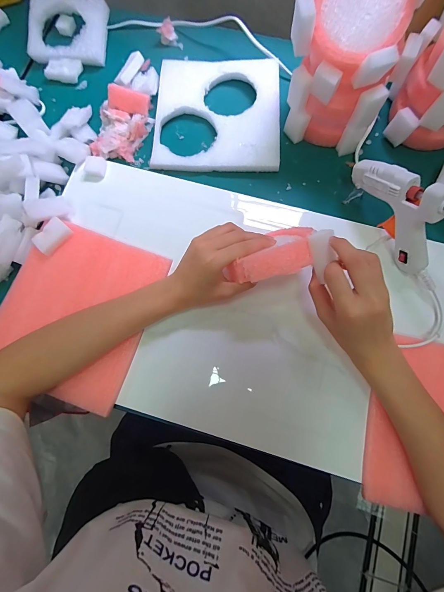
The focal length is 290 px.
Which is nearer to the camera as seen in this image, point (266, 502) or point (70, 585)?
point (70, 585)

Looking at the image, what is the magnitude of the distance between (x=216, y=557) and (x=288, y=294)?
0.271 m

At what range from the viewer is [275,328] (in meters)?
0.354

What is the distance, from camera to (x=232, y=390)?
357mm

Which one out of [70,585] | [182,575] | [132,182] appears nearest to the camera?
[70,585]

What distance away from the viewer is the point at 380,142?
42.0 cm

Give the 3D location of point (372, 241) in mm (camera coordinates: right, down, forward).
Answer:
(192, -69, 375)

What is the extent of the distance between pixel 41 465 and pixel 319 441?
1095mm

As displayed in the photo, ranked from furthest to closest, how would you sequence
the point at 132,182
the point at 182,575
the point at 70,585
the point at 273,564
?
the point at 132,182 → the point at 273,564 → the point at 182,575 → the point at 70,585

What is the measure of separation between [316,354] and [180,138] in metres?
0.352

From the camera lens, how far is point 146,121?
1.393ft

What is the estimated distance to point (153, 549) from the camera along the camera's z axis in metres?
0.254

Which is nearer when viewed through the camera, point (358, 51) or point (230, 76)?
point (358, 51)

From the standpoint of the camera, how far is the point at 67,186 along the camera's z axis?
0.406m

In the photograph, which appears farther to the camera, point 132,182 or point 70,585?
point 132,182

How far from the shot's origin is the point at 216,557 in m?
0.267

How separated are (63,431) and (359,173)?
1.200 metres

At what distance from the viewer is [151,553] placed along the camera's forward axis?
0.250 m

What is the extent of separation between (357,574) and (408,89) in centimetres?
123.3

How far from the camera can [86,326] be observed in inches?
12.28

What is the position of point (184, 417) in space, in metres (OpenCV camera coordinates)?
(-0.045, 0.147, 0.354)

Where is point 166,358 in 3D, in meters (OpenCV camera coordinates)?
(-0.067, 0.076, 0.356)

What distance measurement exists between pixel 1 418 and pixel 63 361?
0.067 metres
